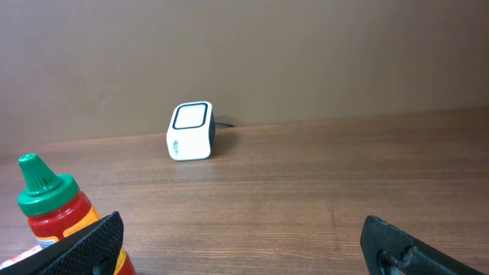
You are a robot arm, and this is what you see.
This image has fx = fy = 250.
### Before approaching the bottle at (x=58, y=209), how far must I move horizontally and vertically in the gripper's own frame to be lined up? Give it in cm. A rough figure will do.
14 to the left and 6 down

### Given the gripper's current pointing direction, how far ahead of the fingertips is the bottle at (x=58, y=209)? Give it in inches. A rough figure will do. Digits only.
3

